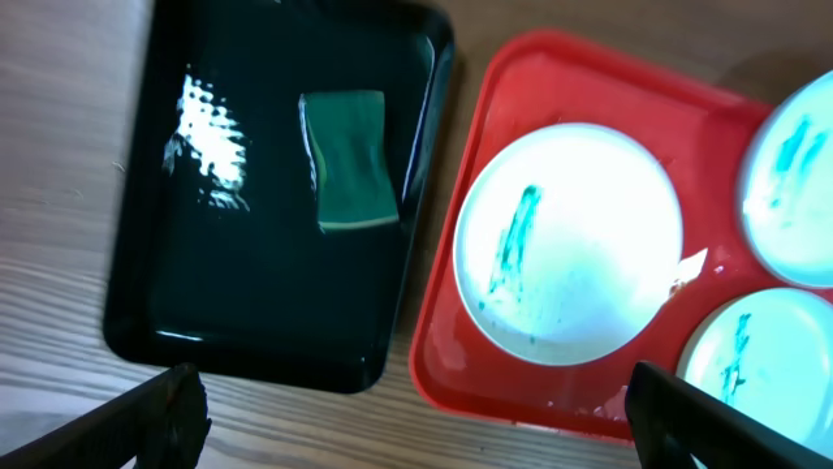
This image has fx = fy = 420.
1. To back away from the tray at x=560, y=80, should the gripper move toward the left or right side of the image?
left
2. To keep the part of the tray at x=560, y=80 in the shot while discarding one half, right or left, which half goes?
left
